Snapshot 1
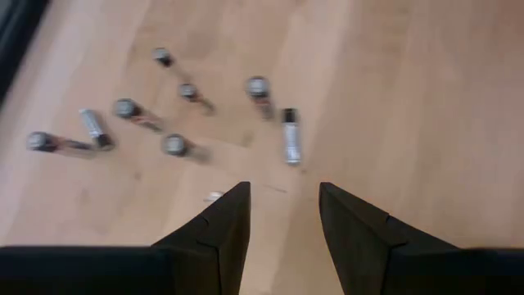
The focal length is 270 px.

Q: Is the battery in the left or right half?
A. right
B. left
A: B
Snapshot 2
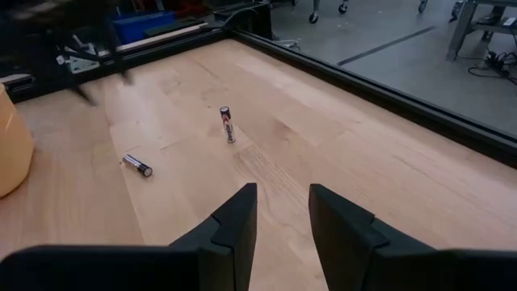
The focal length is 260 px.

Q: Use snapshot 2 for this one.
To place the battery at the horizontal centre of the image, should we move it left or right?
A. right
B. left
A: A
